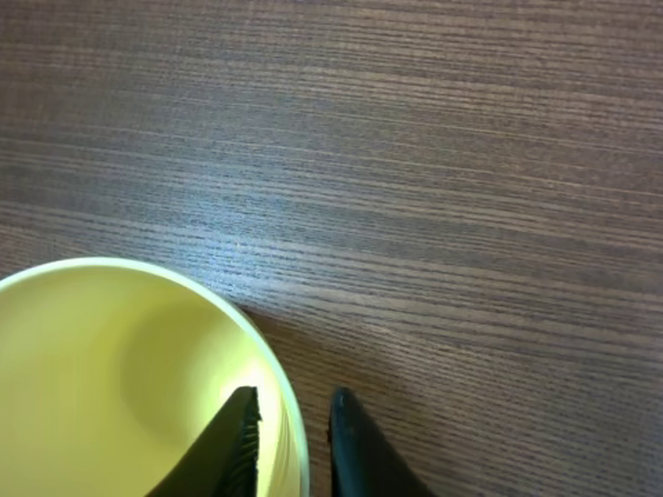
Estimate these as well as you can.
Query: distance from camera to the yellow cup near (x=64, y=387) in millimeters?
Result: 115
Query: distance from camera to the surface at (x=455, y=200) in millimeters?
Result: 166
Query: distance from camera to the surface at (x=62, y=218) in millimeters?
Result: 177
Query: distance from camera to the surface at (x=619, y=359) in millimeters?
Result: 152
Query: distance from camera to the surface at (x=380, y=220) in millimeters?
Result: 166
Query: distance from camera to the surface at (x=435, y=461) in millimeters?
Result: 151
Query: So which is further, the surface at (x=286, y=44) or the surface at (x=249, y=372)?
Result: surface at (x=286, y=44)
